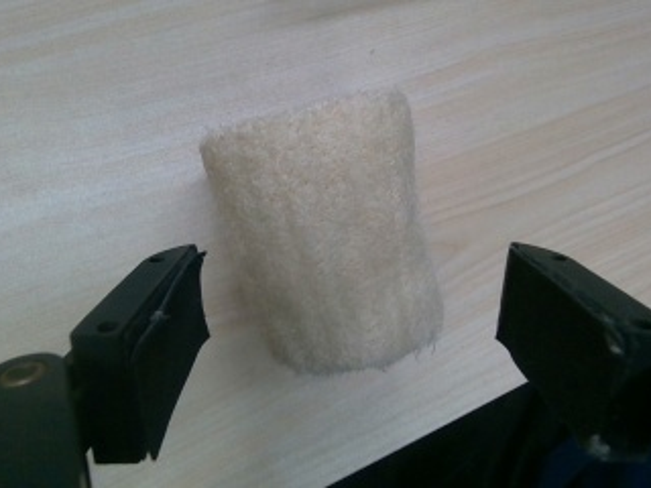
what is distance of the roll at (326,234) to the camera
Answer in a sentence.
=> Along the camera's viewing axis, the roll at (326,234) is 4.6 in out.
Between pixel (647,179) and pixel (116,175), which is further from where the shot was taken? Answer in a sentence.
=> Out of pixel (116,175) and pixel (647,179), the one further from the camera is pixel (647,179).
Please report the distance between the lens and pixel (55,53). Answer in a sentence.
=> Pixel (55,53) is at a depth of 6.1 in.
Tell me the distance between the camera and pixel (5,104). Answer in a sentence.
=> In this image, the depth of pixel (5,104) is roughly 5.9 in.
